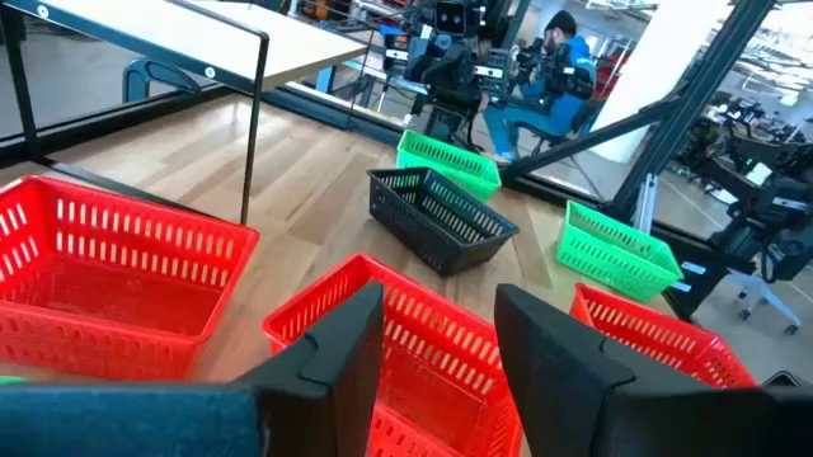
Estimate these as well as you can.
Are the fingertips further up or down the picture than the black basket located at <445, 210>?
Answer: In the picture, the fingertips appear further down.
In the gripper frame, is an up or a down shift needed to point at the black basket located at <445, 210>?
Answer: For pointing at the black basket located at <445, 210>, the required vertical shift in the gripper frame is down.
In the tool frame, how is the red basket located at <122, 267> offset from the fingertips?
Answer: In the end effector's own frame, reaching the red basket located at <122, 267> takes a move of 0.221 meters to the left, 0.071 meters down and 0.175 meters forward.
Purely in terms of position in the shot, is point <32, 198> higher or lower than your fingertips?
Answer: In the shot, point <32, 198> appears higher than the fingertips.
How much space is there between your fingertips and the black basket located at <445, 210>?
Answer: Distance from the claw tips to the black basket located at <445, 210> is estimated at 0.439 meters.
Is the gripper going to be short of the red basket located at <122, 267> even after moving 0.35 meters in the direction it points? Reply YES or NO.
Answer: NO
